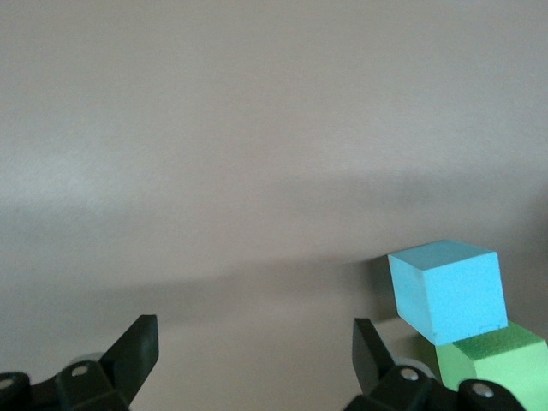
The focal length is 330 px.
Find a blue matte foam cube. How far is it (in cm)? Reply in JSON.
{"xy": [448, 284], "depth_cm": 23.7}
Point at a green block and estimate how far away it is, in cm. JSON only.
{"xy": [509, 355], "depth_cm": 25.0}
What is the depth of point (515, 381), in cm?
25.1
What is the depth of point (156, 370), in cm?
28.1
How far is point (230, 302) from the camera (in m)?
0.28
